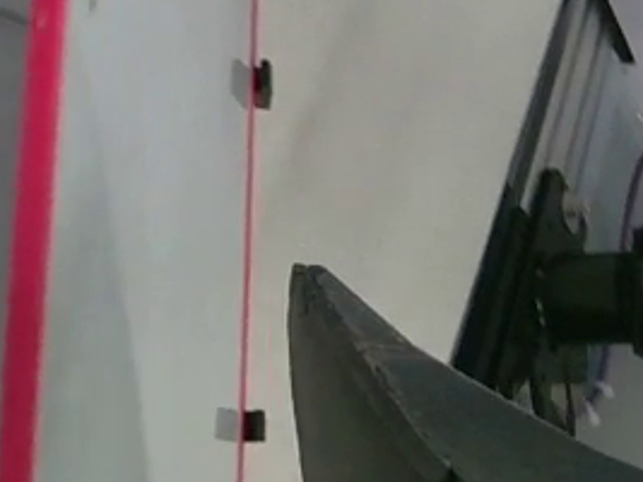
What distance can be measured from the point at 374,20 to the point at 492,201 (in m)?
0.166

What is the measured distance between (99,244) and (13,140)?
7.52 inches

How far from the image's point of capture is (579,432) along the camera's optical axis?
789 millimetres

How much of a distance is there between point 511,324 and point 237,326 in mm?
313

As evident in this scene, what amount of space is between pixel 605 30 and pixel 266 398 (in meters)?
0.559

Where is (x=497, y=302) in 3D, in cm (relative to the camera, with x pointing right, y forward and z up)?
(10.8, 69.4, -3.8)

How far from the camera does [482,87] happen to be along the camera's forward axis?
0.726 meters

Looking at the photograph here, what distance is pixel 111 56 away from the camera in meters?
0.218

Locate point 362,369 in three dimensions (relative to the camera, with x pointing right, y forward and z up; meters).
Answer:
(0.003, 0.104, -0.012)

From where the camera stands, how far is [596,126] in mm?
886

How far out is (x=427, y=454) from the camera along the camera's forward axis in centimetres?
8.4

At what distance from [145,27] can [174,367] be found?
0.100m

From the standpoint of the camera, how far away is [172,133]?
28.8cm

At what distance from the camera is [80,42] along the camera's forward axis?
7.54 inches

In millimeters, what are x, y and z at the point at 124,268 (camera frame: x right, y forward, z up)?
(-45, 231, -6)

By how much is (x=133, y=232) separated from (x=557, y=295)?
0.520 meters

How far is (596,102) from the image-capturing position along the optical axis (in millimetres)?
892

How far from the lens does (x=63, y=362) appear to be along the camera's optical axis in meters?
0.183
